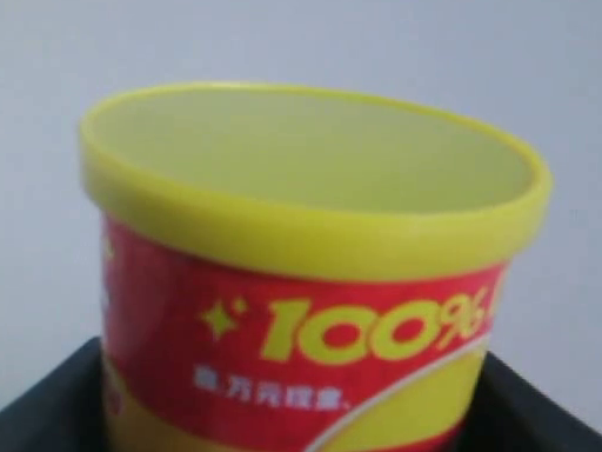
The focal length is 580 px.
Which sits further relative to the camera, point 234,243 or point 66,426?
point 66,426

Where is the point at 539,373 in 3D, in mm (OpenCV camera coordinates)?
(130, 81, 325)

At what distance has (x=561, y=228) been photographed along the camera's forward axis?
32.5 cm

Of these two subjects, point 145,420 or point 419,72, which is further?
point 419,72

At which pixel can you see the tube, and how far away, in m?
(299,318), 0.070 m

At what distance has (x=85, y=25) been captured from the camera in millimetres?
513

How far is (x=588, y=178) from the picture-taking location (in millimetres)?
315

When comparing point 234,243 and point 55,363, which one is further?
point 55,363

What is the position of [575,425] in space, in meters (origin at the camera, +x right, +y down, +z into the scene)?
(0.039, 0.029, 0.086)

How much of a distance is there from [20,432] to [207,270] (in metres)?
0.04

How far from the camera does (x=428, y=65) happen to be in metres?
0.36

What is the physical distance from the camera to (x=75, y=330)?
1.808ft

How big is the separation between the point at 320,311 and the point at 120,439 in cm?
4.4

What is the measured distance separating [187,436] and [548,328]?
283 mm

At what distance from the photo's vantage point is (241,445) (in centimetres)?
7.8

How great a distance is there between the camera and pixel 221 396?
0.08 metres

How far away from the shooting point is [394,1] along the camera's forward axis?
0.37 metres
